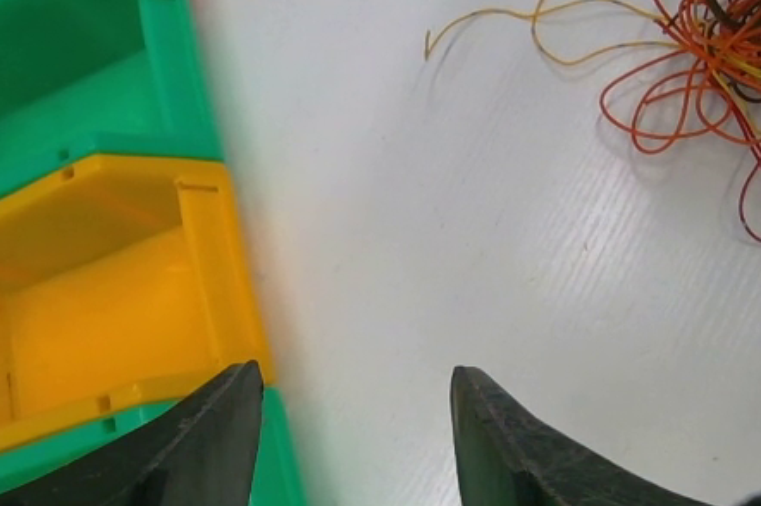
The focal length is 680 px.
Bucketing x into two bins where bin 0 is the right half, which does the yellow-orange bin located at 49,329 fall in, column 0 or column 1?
column 1
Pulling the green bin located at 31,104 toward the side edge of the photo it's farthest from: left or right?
right
